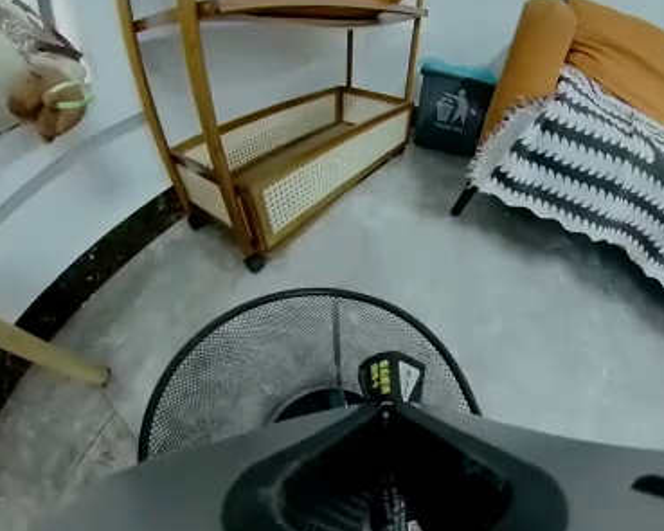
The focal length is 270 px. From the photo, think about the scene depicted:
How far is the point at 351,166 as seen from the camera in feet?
2.21

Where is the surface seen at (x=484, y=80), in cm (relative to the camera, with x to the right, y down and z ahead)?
(47.3, -62.2, 70.5)

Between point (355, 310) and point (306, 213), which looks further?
point (306, 213)

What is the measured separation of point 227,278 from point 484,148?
1.881 feet

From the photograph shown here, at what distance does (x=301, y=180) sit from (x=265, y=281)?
0.717ft

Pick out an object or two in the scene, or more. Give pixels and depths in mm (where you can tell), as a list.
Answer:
- wooden shelf (281,123): 786 mm
- striped blanket (657,161)
- yellow-green label (393,380): 114 mm

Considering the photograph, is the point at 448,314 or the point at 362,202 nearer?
the point at 448,314

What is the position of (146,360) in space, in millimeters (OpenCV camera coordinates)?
(-352, 172, 461)

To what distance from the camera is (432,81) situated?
77.0cm

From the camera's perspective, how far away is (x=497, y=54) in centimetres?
73.8

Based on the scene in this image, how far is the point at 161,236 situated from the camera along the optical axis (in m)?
0.67

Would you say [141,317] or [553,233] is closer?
[141,317]

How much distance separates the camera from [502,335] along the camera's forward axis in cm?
45.8

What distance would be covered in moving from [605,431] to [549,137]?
1.888ft

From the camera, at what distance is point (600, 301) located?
48.5 cm

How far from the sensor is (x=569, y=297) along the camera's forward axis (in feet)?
1.64

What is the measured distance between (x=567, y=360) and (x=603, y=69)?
0.80m

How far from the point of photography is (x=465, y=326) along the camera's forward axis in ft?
1.57
